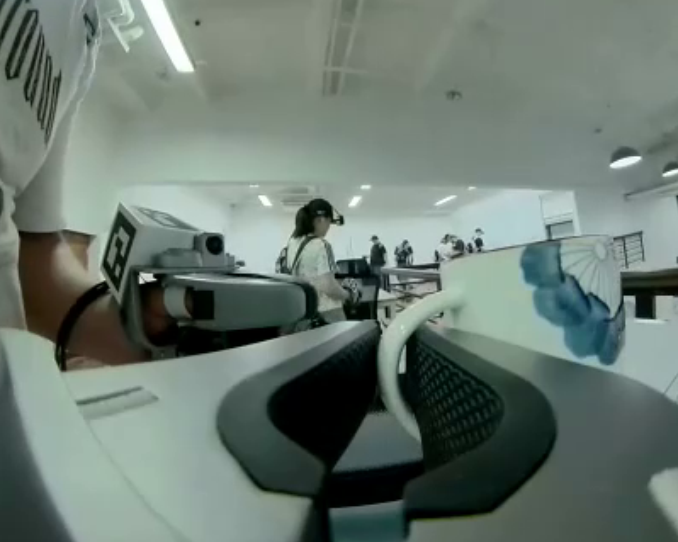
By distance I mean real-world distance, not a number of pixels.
- Euclidean distance pixel (495,136) to pixel (255,60): 3.67 m.
- true distance pixel (274,33) to pixel (449,131): 2.71 m.
- Euclidean distance pixel (327,145) to pixel (172,136): 2.19 m.
- proximity winner pixel (495,136) vs pixel (255,60): Pixel (255,60).
- camera range to pixel (274,33): 1.99 m.
- pixel (327,145) camera depth: 3.18 m.
- measured depth of pixel (172,136): 3.06 m.
- depth of pixel (449,131): 3.16 m.
